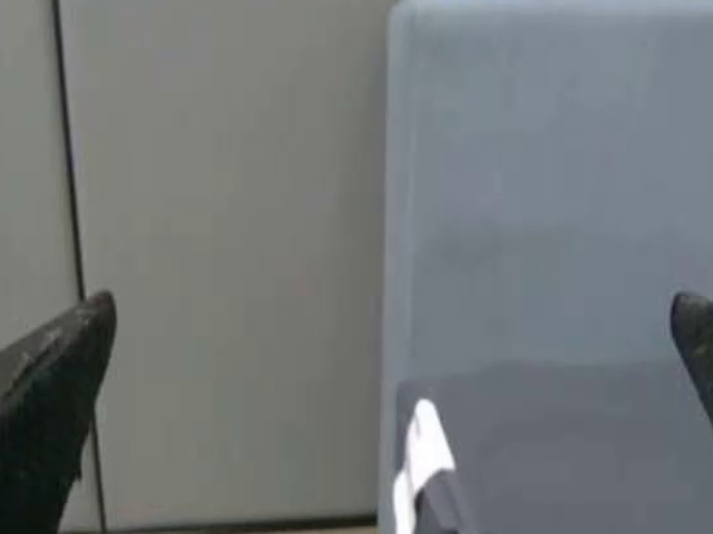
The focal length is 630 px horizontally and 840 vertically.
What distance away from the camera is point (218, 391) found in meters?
0.879

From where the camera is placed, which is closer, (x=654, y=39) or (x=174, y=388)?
(x=654, y=39)

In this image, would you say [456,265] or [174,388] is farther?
[174,388]

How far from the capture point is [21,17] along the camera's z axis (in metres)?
0.726

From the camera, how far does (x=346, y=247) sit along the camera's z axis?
84.8cm

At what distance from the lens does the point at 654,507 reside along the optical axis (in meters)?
0.437

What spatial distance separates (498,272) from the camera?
0.686 meters

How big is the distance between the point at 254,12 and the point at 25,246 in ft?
1.205

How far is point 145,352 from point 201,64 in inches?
11.88

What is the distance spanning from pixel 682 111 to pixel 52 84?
715mm

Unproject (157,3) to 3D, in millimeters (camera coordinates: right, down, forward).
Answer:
(-234, -231, 741)

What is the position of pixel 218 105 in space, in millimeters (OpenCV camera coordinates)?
(-172, -149, 779)

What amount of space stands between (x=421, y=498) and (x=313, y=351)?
0.412 meters

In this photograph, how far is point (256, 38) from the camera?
2.510 ft

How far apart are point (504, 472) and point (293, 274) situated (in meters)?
0.442

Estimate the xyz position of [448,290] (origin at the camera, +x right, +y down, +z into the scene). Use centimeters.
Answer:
(9.8, 1.9, 68.5)

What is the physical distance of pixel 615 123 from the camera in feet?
2.235

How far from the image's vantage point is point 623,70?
677 mm

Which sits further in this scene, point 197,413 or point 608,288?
point 197,413

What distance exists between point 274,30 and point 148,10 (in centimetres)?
14.9

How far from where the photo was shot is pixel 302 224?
32.74 inches
